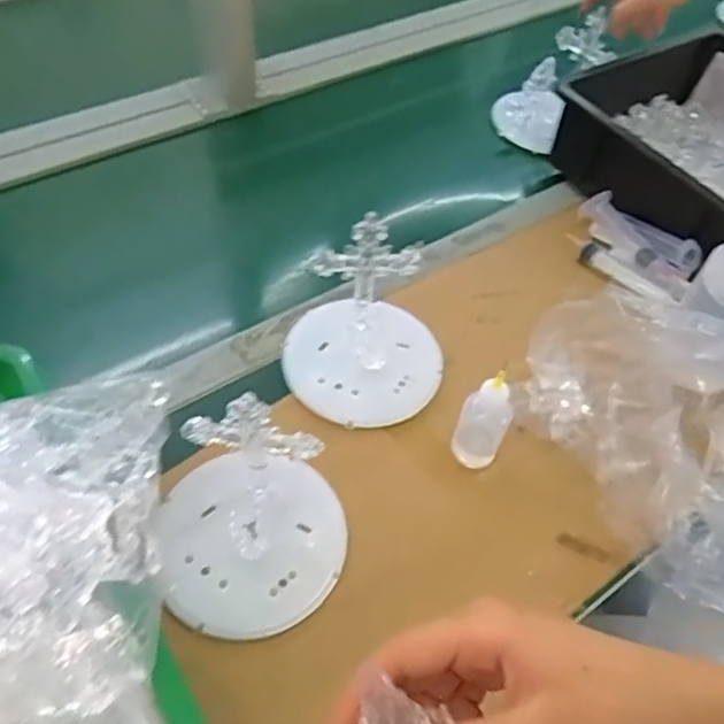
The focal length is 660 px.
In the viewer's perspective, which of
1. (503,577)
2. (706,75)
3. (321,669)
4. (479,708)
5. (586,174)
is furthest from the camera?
(706,75)

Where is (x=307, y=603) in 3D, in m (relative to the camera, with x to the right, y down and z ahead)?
(-0.036, 0.158, 0.427)

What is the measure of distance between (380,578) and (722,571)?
0.804 ft

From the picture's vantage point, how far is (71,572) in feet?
1.046

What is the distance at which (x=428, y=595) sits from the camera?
0.433 m

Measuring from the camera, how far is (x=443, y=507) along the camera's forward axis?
473mm

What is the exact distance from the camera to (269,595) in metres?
0.428

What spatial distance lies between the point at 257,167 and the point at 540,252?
15.20 inches

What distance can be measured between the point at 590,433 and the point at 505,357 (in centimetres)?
10.3

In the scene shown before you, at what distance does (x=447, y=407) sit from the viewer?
530 mm

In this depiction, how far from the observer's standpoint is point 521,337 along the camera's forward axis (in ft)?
1.897

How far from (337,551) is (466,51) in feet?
2.473

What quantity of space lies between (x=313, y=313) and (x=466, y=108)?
51.6 centimetres

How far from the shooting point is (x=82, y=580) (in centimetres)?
32.1

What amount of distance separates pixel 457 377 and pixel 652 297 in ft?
0.707

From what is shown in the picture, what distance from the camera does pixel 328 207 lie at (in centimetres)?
87.9

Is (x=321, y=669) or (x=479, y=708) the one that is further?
(x=321, y=669)

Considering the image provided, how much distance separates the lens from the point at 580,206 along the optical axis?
0.647 m

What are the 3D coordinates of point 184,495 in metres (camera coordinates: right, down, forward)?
(-0.126, 0.095, 0.465)

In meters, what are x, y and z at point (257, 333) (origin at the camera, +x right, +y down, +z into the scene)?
(-0.089, -0.024, 0.561)

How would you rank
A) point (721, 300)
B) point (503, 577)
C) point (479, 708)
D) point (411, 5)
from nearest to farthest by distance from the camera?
point (479, 708)
point (503, 577)
point (721, 300)
point (411, 5)

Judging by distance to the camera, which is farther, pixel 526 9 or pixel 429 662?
pixel 526 9

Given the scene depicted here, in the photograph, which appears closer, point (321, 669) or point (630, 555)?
point (321, 669)
